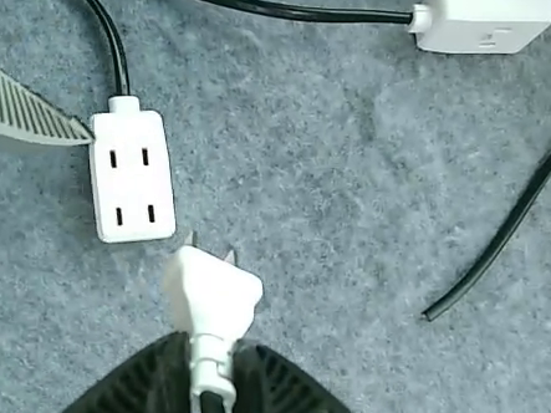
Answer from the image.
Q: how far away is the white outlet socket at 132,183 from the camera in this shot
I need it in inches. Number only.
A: 8.8
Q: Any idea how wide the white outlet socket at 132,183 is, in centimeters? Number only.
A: 3.0
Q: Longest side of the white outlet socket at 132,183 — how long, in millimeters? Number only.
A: 59
